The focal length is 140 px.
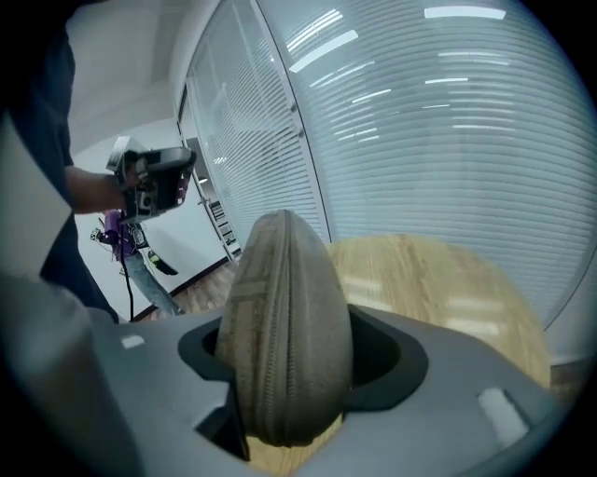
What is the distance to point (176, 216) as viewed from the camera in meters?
1.735

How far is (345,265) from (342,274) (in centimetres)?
3.3

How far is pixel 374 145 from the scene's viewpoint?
326 millimetres

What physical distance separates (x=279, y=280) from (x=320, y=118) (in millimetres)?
520

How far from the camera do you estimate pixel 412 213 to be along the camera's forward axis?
0.339 metres

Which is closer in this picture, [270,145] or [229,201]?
[270,145]

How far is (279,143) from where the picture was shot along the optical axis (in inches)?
21.56

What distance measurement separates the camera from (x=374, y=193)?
39.4 cm

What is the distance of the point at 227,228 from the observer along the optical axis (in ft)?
8.034

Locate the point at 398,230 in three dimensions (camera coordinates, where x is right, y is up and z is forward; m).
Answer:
(0.306, 0.021, 0.391)

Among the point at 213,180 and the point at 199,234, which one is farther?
the point at 199,234

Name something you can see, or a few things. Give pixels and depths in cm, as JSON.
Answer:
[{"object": "zipper", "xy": [270, 364], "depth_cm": 5.0}]

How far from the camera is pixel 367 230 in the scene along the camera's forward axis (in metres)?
0.467

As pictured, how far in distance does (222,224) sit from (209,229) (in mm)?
324

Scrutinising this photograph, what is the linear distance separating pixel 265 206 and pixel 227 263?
6.171ft

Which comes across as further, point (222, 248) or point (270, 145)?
point (222, 248)

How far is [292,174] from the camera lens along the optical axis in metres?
0.588

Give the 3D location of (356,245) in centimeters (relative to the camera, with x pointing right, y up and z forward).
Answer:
(16.6, -2.4, 40.1)
